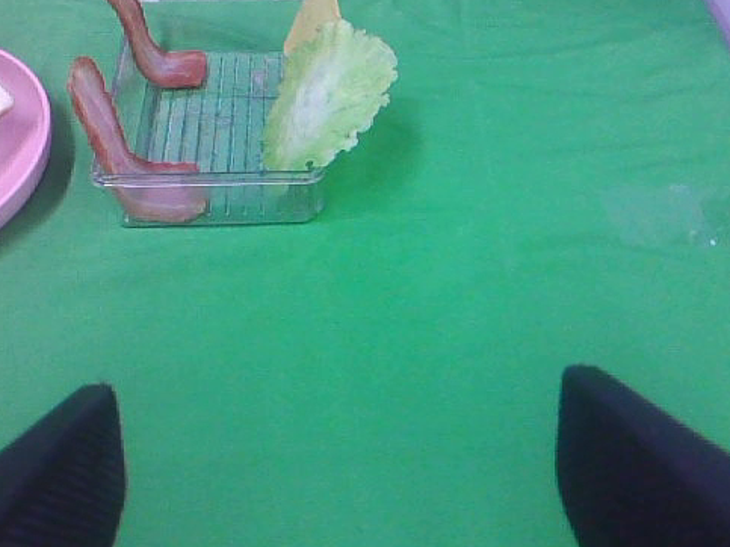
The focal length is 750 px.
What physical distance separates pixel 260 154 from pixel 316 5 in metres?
0.11

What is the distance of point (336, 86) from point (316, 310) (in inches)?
5.25

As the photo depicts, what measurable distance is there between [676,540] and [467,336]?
325mm

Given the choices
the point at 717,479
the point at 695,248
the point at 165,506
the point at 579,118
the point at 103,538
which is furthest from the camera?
the point at 579,118

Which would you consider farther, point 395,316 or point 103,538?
point 395,316

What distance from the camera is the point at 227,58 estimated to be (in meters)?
0.54

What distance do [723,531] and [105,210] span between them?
0.42 m

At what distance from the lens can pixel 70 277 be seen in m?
0.42

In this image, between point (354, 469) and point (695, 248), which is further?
point (695, 248)

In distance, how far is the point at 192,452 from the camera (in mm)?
365

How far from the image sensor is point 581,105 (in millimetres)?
532

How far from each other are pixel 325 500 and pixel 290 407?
50 mm

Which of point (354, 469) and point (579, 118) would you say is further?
point (579, 118)

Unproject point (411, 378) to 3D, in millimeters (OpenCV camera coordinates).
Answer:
(24, 54, 396)

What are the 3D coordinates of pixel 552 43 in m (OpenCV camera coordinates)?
(0.142, -0.175, 0.573)

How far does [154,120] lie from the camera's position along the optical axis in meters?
0.50

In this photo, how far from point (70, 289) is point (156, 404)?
0.298 ft

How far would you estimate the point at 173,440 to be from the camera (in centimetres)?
36.8

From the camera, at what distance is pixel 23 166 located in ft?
1.50

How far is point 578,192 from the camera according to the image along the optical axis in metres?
0.48

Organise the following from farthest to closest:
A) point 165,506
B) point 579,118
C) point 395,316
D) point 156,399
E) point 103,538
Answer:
point 579,118
point 395,316
point 156,399
point 165,506
point 103,538

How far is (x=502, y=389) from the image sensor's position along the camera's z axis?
1.297 feet

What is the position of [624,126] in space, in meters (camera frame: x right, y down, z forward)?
(0.176, -0.101, 0.521)
